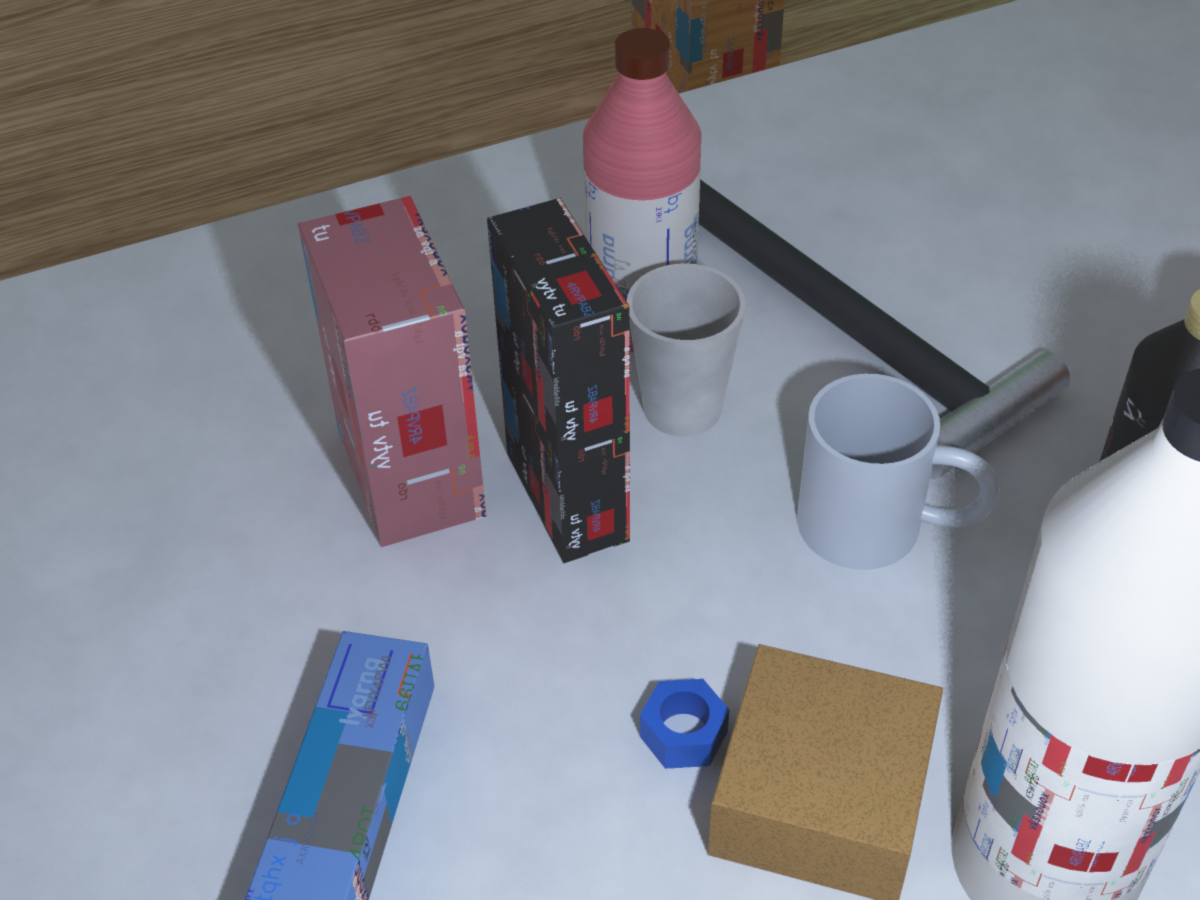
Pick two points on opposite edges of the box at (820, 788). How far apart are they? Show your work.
Real span: about 10.3 cm
Edge pixels: (799, 879), (850, 665)
Apparent span = sqrt((850 - 799)^2 + (879 - 665)^2) = 220 px
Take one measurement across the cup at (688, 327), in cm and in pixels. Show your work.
Real span: about 9.9 cm
Edge pixels: (682, 264), (699, 433)
Apparent span = sqrt((699 - 682)^2 + (433 - 264)^2) = 170 px
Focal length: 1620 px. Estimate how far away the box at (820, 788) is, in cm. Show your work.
Distance = focal length * real span / apparent span = 1620 * 10.3 / 220 = 75.8 cm
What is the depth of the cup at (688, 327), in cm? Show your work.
Distance = focal length * real span / apparent span = 1620 * 9.9 / 170 = 94.3 cm
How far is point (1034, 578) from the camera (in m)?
0.611
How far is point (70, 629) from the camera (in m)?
0.868
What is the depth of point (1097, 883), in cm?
69.5
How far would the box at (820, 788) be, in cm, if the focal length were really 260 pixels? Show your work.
Distance = focal length * real span / apparent span = 260 * 10.3 / 220 = 12.2 cm
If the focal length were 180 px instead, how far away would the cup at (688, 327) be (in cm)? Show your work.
Distance = focal length * real span / apparent span = 180 * 9.9 / 170 = 10.5 cm
